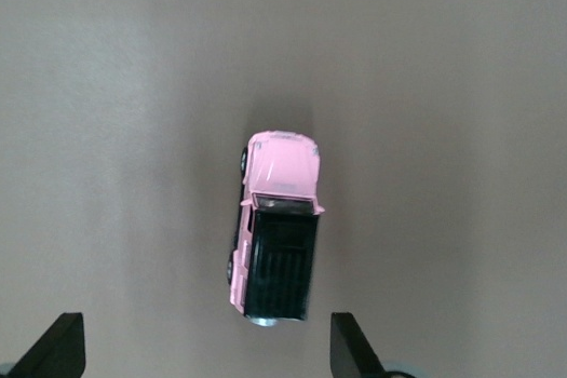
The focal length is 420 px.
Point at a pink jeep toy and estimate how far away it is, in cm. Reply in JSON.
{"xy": [270, 258], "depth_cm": 26.5}
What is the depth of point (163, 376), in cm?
31.2
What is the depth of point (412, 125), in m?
0.33
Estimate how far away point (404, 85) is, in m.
0.32
